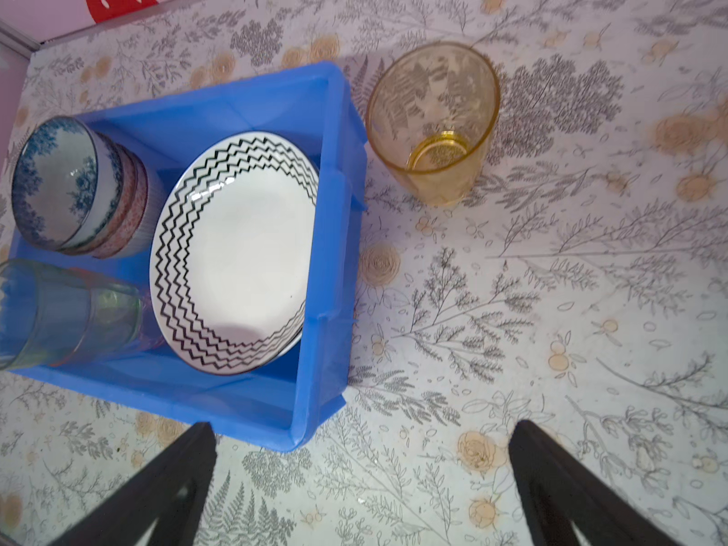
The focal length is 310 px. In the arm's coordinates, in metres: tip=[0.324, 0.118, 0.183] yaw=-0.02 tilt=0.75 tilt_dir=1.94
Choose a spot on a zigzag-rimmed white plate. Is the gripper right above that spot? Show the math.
Zigzag-rimmed white plate: pixel (229, 260)
Going straight down, the gripper lands at: (429, 375)
Error right in the picture ≈ -0.195 m
Error up in the picture ≈ 0.102 m
Picture right, in the arm's axes = (cos(yaw), sin(yaw)) = (cos(-0.02), sin(-0.02)) = (1.000, -0.020)
Picture up, in the arm's axes = (-sin(yaw), cos(yaw)) = (0.020, 1.000)
Move = error right × picture right + error up × picture up = -0.195 × (1.000, -0.020) + 0.102 × (0.020, 1.000) = (-0.193, 0.106) m
Goal = tip + move = (0.324, 0.118) + (-0.193, 0.106) = (0.131, 0.224) m
Length of the move = √((-0.193)² + 0.106²) = 0.220 m
Lined up (within 0.02 m)? 0.220 ≥ 0.02, so no
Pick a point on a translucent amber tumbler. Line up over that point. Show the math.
Translucent amber tumbler: pixel (432, 139)
Going straight down, the gripper lands at: (429, 375)
Error right in the picture ≈ 0.014 m
Error up in the picture ≈ 0.196 m
Picture right, in the arm's axes = (cos(yaw), sin(yaw)) = (cos(-0.02), sin(-0.02)) = (1.000, -0.020)
Picture up, in the arm's axes = (-sin(yaw), cos(yaw)) = (0.020, 1.000)
Move = error right × picture right + error up × picture up = 0.014 × (1.000, -0.020) + 0.196 × (0.020, 1.000) = (0.018, 0.196) m
Goal = tip + move = (0.324, 0.118) + (0.018, 0.196) = (0.342, 0.314) m
Length of the move = √(0.018² + 0.196²) = 0.197 m
Lined up to begin with (within 0.02 m)? 0.197 ≥ 0.02, so no
